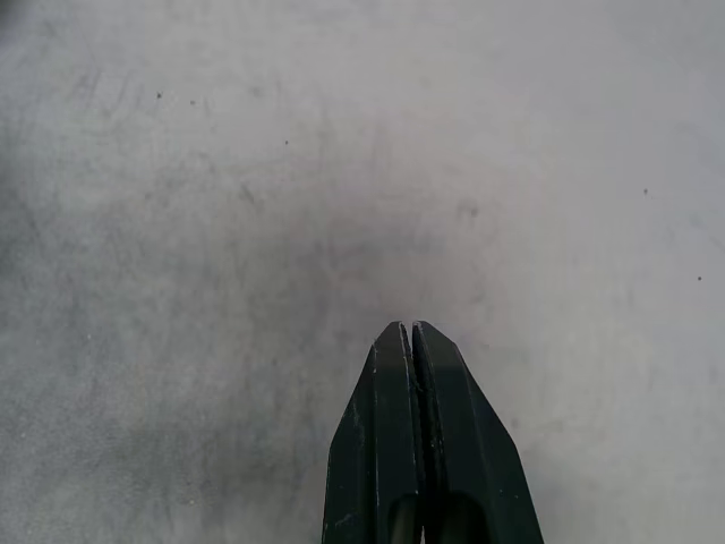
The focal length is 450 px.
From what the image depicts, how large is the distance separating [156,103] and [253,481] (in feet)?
0.370

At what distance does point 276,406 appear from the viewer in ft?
0.371

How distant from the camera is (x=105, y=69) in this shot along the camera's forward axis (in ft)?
0.448

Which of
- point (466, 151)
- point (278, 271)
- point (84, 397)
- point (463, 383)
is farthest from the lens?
point (466, 151)

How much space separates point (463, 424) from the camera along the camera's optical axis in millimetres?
68

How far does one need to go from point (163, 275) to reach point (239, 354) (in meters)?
0.029

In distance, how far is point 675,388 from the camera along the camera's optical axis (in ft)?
0.476

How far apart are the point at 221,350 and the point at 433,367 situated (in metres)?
0.061

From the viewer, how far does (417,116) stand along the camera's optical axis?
0.167 metres

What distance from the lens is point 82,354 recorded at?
0.346 feet

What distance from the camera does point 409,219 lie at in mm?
146

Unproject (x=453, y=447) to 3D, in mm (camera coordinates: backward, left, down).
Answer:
(-64, -14, 25)

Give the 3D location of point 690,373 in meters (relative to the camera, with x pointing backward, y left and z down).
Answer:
(-0.150, -0.112, 0.034)

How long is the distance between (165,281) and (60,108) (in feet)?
0.201

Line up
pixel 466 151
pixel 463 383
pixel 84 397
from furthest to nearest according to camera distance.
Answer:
pixel 466 151 > pixel 84 397 > pixel 463 383

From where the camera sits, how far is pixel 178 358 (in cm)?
11.1

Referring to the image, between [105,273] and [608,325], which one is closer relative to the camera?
[105,273]

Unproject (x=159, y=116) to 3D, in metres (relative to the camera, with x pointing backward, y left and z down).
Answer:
(-0.136, 0.061, -0.047)

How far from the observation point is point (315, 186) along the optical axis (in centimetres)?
14.2

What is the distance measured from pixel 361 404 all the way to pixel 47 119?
12.0cm

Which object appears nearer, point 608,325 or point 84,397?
point 84,397

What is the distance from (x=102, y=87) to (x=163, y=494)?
0.116m

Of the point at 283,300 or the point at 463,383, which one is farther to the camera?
the point at 283,300
